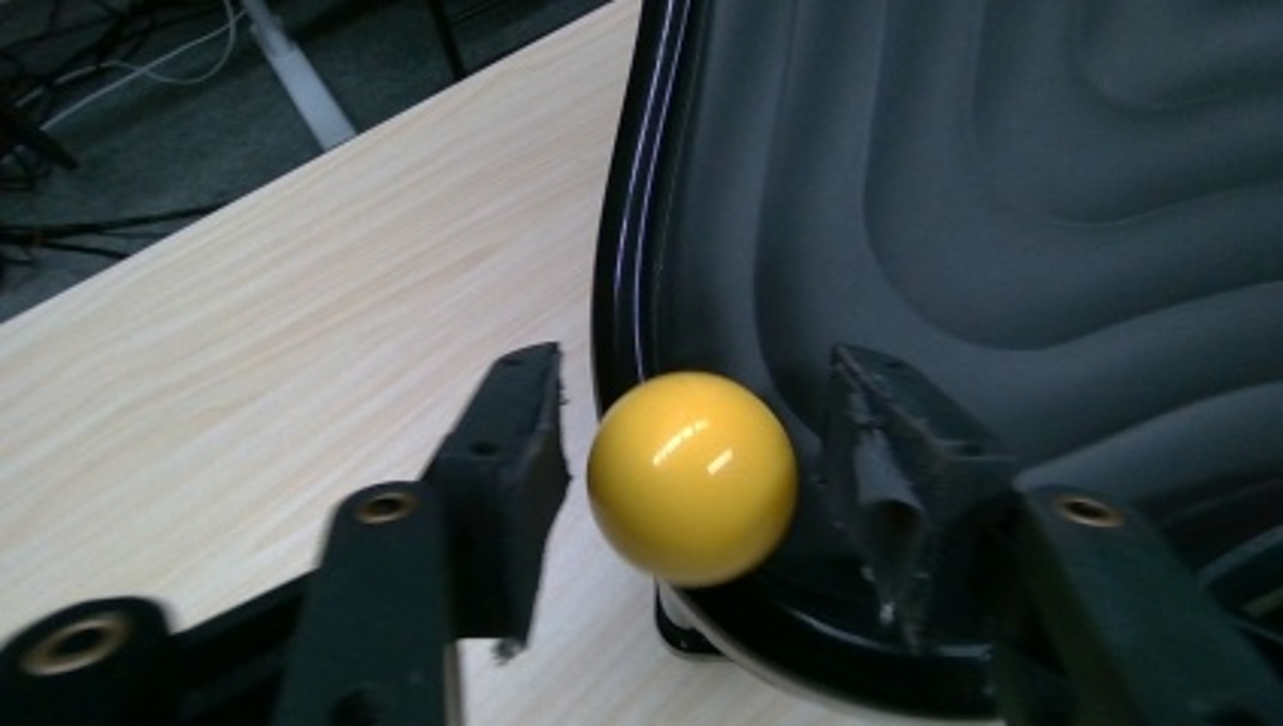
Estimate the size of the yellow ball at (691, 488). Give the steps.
True size ≈ 3.0 cm
Opposite edges: (691, 373), (691, 585)
Size in pixels = 585 - 373 = 212 px
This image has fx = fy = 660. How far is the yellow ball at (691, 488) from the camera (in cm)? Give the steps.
Distance from the camera = focal length * true size / size in pixels = 660 * 3.0 / 212 = 9.3 cm
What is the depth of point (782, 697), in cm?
20.3
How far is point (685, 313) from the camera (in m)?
0.133
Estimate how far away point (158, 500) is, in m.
0.252
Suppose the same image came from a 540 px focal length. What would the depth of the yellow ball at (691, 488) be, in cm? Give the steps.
Distance from the camera = focal length * true size / size in pixels = 540 * 3.0 / 212 = 7.6 cm
